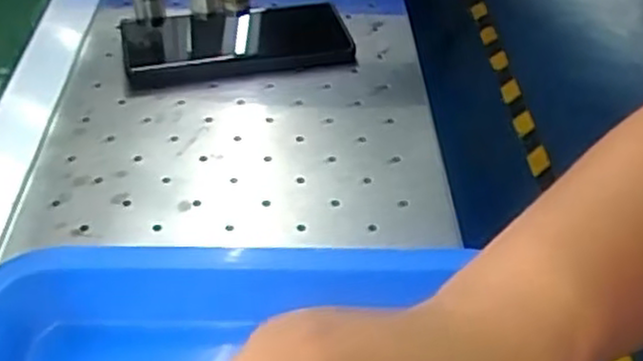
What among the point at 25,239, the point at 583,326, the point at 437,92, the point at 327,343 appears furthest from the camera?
the point at 437,92

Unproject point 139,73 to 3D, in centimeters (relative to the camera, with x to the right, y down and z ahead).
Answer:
(-12.3, -7.2, 49.6)

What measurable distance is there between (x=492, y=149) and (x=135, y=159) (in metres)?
1.17

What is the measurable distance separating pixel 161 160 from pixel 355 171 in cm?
11.7

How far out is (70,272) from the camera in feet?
1.09

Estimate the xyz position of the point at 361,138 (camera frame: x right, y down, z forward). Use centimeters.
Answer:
(2.5, -2.6, 46.2)

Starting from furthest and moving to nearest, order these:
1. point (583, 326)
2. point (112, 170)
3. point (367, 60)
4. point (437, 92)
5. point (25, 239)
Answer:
point (437, 92) > point (367, 60) > point (112, 170) > point (25, 239) > point (583, 326)

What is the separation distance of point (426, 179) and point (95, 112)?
217mm

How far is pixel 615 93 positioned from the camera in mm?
1857

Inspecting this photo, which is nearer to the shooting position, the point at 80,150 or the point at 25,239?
the point at 25,239

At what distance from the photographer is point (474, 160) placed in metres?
1.46

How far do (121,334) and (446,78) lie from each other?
56.38 inches

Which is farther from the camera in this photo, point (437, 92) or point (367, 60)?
point (437, 92)

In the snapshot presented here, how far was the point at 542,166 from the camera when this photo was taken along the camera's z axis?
5.027ft

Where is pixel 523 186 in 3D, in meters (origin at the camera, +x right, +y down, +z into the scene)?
(0.395, 0.012, 1.440)

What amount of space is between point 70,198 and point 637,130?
0.975ft

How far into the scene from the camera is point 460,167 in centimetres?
143.1

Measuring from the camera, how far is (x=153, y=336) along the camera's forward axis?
1.098 feet

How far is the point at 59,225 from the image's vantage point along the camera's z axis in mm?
400

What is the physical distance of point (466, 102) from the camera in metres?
1.64

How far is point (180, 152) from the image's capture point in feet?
1.46

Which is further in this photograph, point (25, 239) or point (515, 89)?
point (515, 89)

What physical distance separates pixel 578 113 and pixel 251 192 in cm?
145.9
